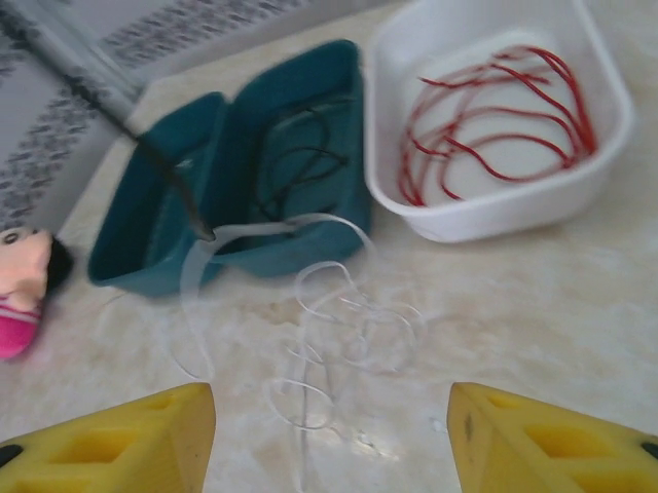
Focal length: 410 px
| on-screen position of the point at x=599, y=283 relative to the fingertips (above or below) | Above |
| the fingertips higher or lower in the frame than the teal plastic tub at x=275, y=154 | Lower |
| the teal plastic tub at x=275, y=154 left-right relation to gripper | Left |
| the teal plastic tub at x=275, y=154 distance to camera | 47.1 centimeters |
